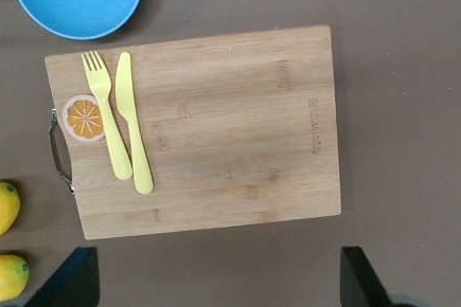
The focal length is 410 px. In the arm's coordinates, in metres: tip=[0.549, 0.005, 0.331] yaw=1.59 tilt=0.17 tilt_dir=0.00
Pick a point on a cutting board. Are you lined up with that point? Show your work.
Cutting board: at (236, 107)
Going straight down, the gripper lands at: (237, 83)
Offset right in the image ≈ -0.002 m
Offset up in the image ≈ -0.029 m
Image right, in the arm's axes = (cos(yaw), sin(yaw)) = (cos(1.59), sin(1.59)) = (-0.019, 1.000)
Image up, in the arm's axes = (-sin(yaw), cos(yaw)) = (-1.000, -0.019)
Move = offset right · image right + offset up · image up = -0.002 · (-0.019, 1.000) + (-0.029) · (-1.000, -0.019) = (0.029, -0.001) m
New position = tip + move = (0.549, 0.005) + (0.029, -0.001) = (0.578, 0.004) m
Length of the move = √(0.029² + (-0.001)²) = 0.029 m
Lined up (within 0.02 m)? 0.029 ≥ 0.02, so no
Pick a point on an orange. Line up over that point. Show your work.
Orange: at (84, 125)
Going straight down, the gripper lands at: (237, 83)
Offset right in the image ≈ -0.181 m
Offset up in the image ≈ -0.047 m
Image right, in the arm's axes = (cos(yaw), sin(yaw)) = (cos(1.59), sin(1.59)) = (-0.019, 1.000)
Image up, in the arm's axes = (-sin(yaw), cos(yaw)) = (-1.000, -0.019)
Move = offset right · image right + offset up · image up = -0.181 · (-0.019, 1.000) + (-0.047) · (-1.000, -0.019) = (0.050, -0.180) m
New position = tip + move = (0.549, 0.005) + (0.050, -0.180) = (0.599, -0.175) m
Length of the move = √(0.050² + (-0.180)²) = 0.187 m
Already lined up (within 0.02 m)? 0.187 ≥ 0.02, so no
